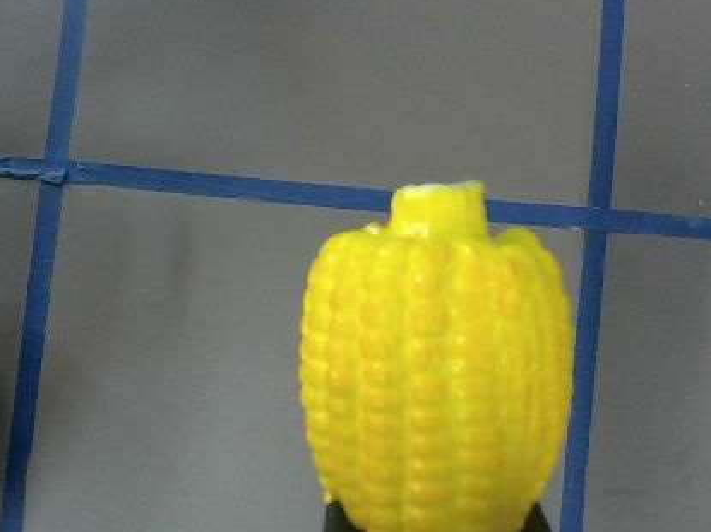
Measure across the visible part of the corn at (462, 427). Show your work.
Real size ~ 4.4 cm
Edge pixels: (307, 427), (564, 427)
Apparent size = 564 - 307 = 257 px
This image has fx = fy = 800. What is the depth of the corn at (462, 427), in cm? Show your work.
Distance from the camera = focal length * real size / apparent size = 800 * 4.4 / 257 = 13.7 cm
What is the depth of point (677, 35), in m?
0.353
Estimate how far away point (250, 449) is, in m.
0.346
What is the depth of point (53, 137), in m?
0.350
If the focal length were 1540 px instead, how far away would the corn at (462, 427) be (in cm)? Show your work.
Distance from the camera = focal length * real size / apparent size = 1540 * 4.4 / 257 = 26.4 cm
